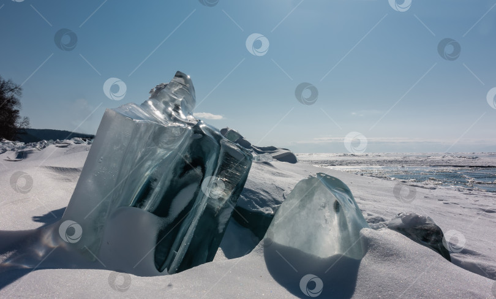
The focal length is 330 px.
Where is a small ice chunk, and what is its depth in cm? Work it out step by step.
Position in the image: (320, 219)
Edge pixels: (277, 211), (368, 227)
Size in pixels = √((368 - 277)² + (227 - 211)²) = 92 px
True size ≈ 44.3 cm
Distance from the camera = focal length × true size / size in pixels = 330 × 44.3 / 92 = 158.9 cm
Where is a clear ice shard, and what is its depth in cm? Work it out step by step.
Position in the image: (161, 178)
Edge pixels: (124, 268), (192, 84)
Size in pixels = √((192 - 124)² + (268 - 84)²) = 196 px
True size ≈ 97.1 cm
Distance from the camera = focal length × true size / size in pixels = 330 × 97.1 / 196 = 163.5 cm
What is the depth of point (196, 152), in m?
1.65
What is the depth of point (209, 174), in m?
1.71
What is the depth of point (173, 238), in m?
1.52
